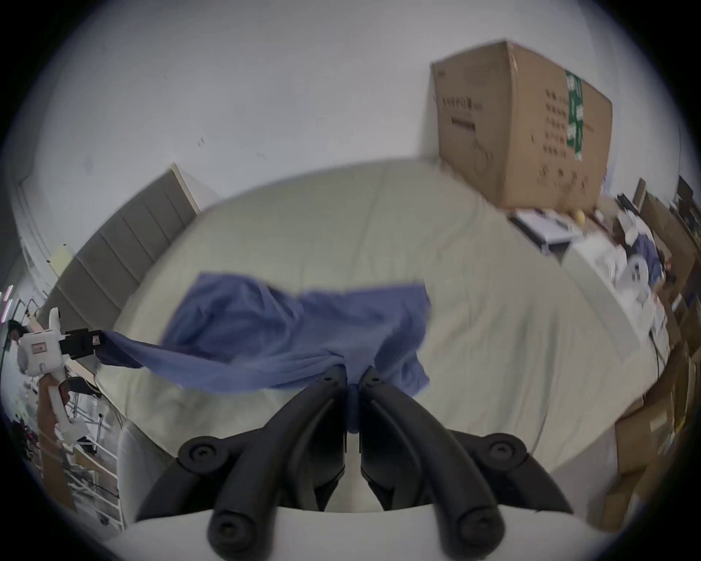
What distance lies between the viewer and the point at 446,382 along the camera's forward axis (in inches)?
9.64

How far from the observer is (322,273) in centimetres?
43.0

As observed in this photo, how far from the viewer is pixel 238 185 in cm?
104.0

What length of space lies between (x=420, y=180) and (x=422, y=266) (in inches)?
18.10

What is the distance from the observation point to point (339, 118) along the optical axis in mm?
803

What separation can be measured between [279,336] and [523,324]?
41.2 cm

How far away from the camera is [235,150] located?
2.908 feet

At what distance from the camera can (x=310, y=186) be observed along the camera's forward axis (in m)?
0.82

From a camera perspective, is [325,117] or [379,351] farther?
[325,117]

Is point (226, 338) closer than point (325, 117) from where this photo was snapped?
Yes

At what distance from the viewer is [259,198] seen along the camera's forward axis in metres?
0.87

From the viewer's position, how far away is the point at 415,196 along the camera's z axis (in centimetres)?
60.0

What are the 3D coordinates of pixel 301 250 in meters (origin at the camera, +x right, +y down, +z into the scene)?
(-0.122, -0.076, 0.502)

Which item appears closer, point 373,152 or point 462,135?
point 462,135

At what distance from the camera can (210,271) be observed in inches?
20.78

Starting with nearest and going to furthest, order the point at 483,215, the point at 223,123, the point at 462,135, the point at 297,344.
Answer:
the point at 297,344 → the point at 483,215 → the point at 462,135 → the point at 223,123

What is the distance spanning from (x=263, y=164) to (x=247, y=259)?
74.8 cm

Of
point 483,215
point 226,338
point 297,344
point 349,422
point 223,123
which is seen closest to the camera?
point 349,422

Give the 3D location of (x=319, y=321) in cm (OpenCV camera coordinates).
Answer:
(-5.0, 6.7, 33.5)

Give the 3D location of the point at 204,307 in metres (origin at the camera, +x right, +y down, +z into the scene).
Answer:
(-0.321, 0.058, 0.383)

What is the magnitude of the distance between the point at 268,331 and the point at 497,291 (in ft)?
1.37

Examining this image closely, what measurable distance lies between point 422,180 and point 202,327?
810 mm

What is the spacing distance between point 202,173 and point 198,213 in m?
0.26
